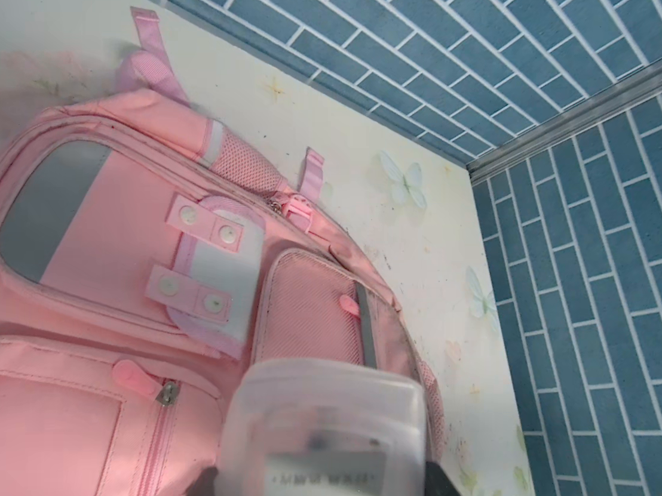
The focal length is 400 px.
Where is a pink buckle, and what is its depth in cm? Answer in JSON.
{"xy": [173, 287], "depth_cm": 28.1}
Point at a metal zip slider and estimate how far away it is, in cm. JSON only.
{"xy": [169, 392], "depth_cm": 25.9}
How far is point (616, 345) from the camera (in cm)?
61.2
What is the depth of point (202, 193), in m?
0.319
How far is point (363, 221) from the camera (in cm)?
55.3
